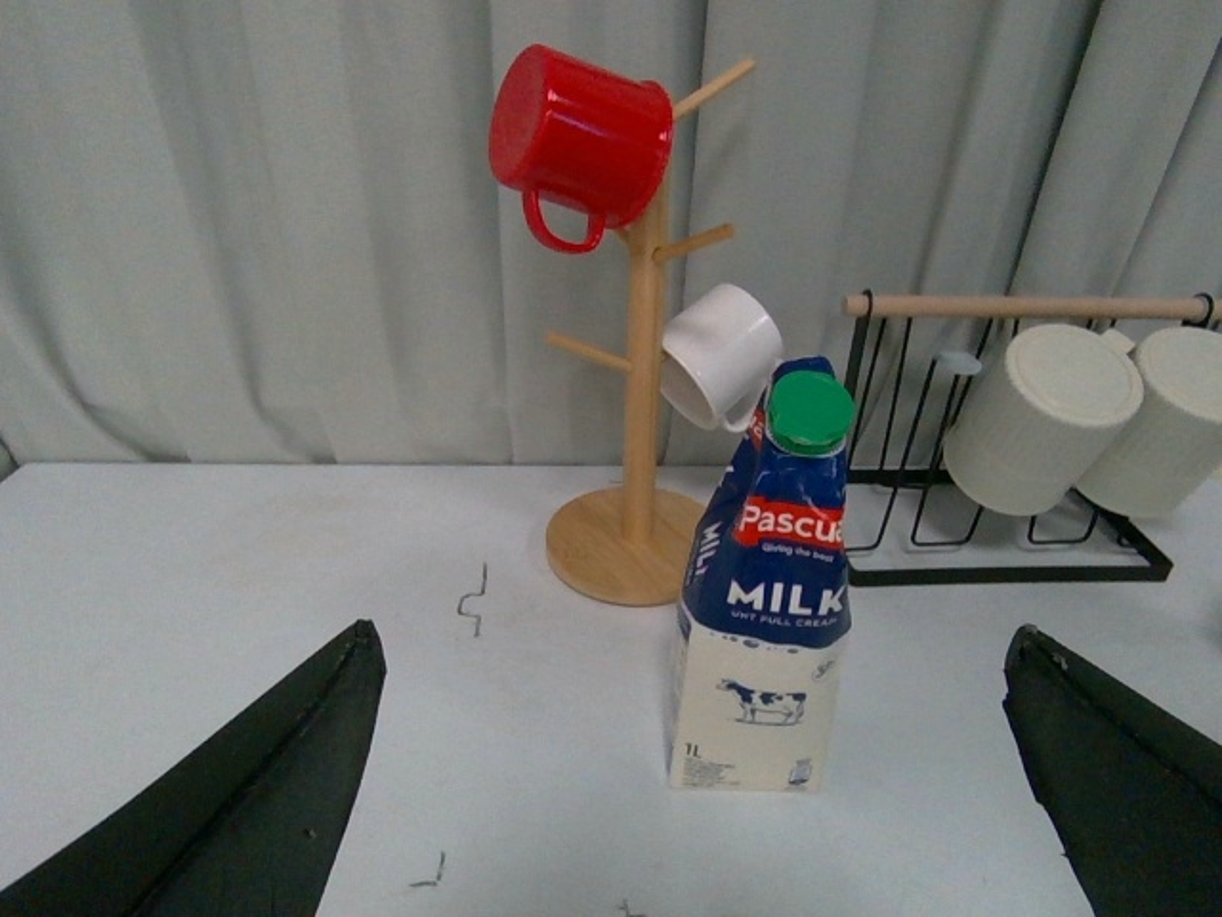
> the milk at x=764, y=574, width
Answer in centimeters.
Roughly 6.9 cm
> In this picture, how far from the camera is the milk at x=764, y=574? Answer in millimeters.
Roughly 292 mm
